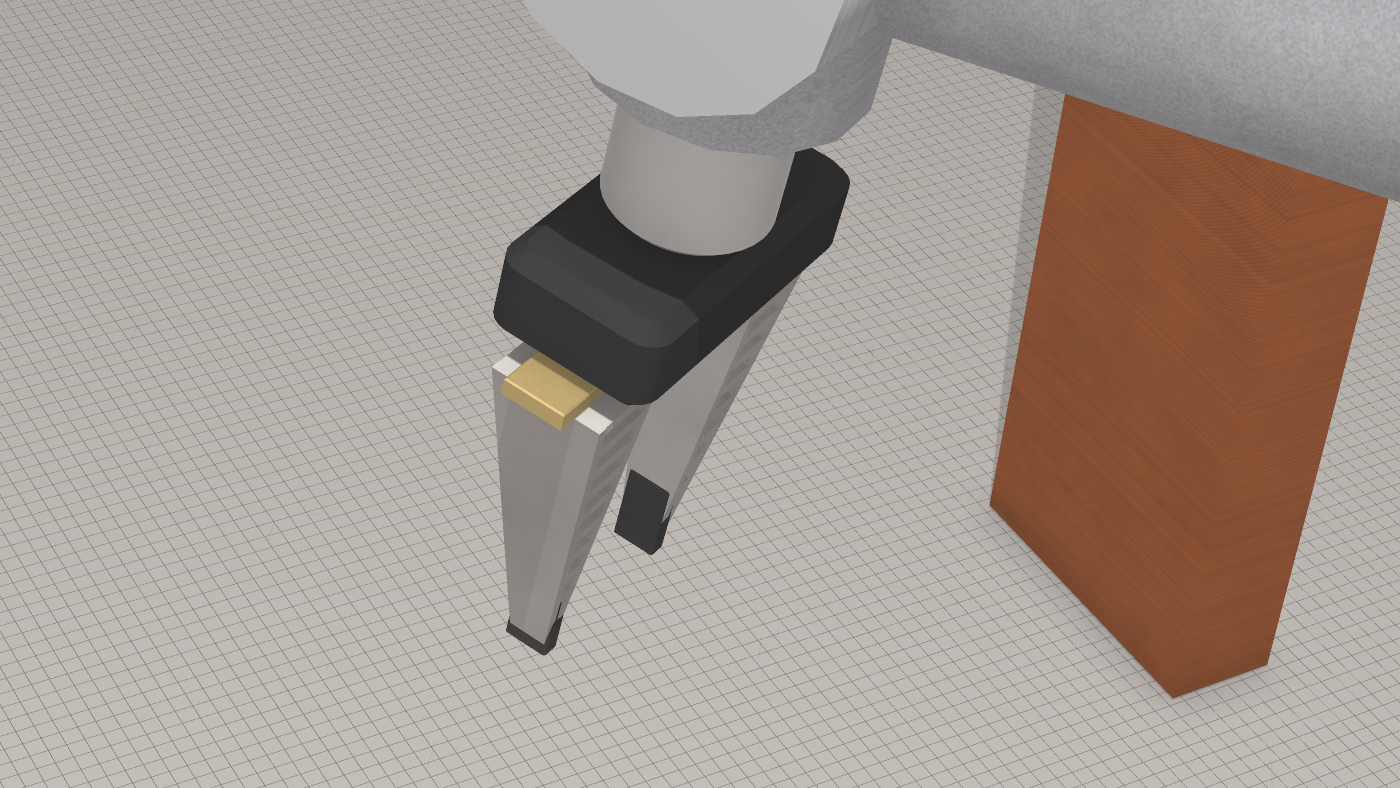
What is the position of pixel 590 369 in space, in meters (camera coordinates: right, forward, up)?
(-0.028, 0.854, 0.006)

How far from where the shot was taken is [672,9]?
769mm

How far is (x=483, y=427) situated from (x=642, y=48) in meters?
1.955

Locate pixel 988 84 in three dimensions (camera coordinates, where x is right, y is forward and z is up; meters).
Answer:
(0.283, 3.221, 0.303)

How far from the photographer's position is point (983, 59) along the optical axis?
0.762m

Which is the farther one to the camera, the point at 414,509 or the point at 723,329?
the point at 414,509

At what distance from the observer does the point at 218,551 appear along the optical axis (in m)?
2.573

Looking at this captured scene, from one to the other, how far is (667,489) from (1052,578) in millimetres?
1689

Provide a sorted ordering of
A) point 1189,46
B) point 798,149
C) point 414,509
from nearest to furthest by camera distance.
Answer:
point 1189,46, point 798,149, point 414,509

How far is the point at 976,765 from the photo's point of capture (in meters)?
2.457

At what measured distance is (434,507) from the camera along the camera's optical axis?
263.8 centimetres

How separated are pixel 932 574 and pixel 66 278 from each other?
801mm

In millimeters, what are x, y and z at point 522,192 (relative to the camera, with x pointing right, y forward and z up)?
(-162, 3002, 184)

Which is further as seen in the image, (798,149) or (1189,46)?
(798,149)

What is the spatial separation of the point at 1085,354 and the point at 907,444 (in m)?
0.279

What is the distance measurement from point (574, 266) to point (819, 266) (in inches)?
82.97

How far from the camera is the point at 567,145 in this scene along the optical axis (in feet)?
10.072

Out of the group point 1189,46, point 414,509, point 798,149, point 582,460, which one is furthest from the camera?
point 414,509

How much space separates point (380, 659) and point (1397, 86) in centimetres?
186.1

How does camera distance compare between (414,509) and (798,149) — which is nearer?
(798,149)

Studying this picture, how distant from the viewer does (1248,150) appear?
0.736 metres

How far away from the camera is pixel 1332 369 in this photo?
238.5 centimetres

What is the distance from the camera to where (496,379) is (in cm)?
87.2
